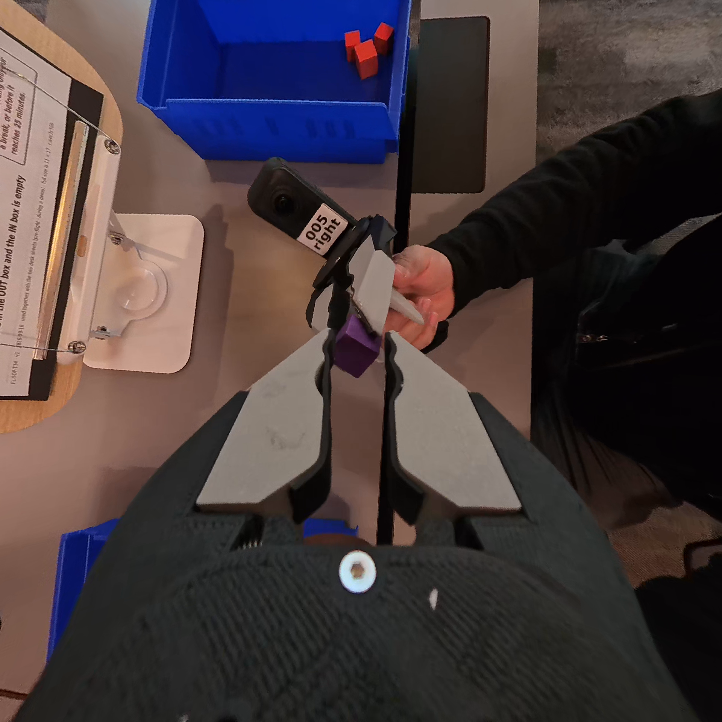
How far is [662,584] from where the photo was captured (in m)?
0.241

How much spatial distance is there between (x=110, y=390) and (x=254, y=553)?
49.9 centimetres

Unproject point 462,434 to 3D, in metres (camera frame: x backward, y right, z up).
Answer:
(-0.080, 0.027, -0.019)

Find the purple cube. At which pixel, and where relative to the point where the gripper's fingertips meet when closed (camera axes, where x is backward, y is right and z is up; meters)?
(354,351), offset (0.003, -0.003, -0.010)

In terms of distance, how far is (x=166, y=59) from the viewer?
1.208 feet

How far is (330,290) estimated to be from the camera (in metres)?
0.222

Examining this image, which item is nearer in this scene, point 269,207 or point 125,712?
point 125,712

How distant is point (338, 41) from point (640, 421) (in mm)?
676

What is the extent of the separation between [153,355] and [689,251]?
2.194 feet

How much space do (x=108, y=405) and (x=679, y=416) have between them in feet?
2.385

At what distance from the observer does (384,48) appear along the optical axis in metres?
0.416

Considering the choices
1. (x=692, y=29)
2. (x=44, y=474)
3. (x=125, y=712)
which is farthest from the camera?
(x=692, y=29)

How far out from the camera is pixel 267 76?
0.439m

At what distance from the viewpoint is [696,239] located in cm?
33.3

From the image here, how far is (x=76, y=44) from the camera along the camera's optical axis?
47.8 cm

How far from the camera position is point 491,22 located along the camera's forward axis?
1.360 feet

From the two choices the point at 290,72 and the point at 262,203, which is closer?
the point at 262,203

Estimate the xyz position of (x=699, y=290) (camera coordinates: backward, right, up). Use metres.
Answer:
(-0.319, 0.357, 0.074)
